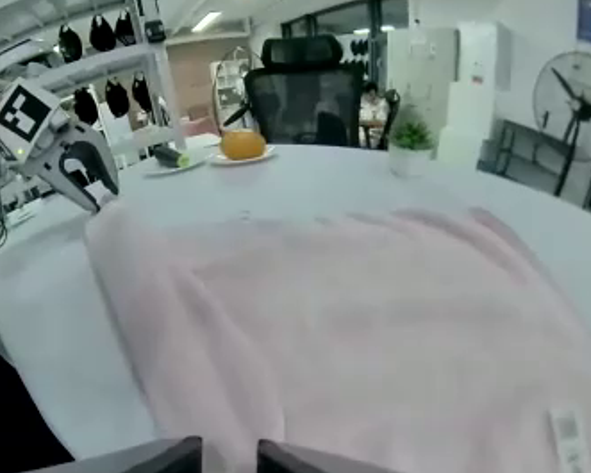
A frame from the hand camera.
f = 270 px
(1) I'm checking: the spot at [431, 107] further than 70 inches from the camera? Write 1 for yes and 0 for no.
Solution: 1
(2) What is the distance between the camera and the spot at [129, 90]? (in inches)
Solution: It's about 60.7 inches away.
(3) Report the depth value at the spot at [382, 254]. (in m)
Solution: Somewhere near 0.260 meters.
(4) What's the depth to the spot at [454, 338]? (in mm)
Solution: That's 174 millimeters.
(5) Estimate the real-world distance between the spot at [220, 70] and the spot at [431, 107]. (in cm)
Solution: I'd say 406.1 centimeters.
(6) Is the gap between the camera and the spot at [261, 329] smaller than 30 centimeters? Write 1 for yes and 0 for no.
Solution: 1
